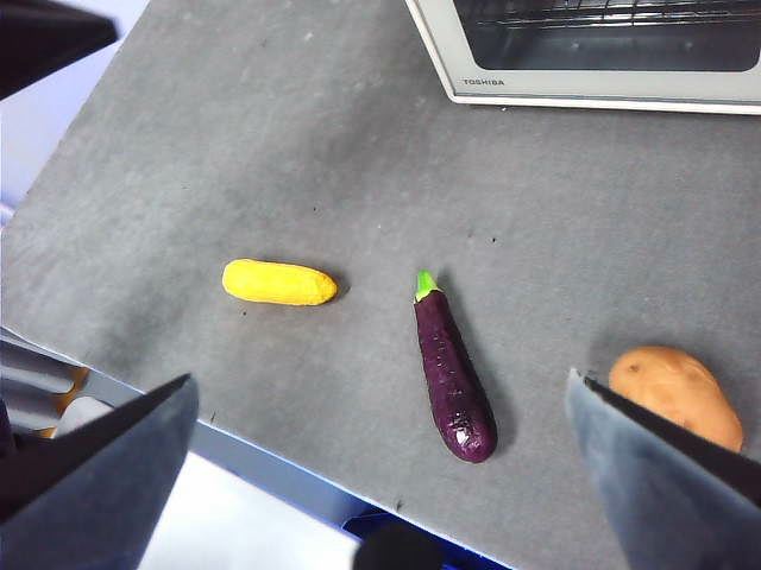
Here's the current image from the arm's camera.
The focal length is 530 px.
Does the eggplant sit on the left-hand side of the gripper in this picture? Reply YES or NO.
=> NO
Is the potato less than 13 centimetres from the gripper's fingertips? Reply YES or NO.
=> NO
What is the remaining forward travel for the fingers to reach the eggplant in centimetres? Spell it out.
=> twenty-six centimetres
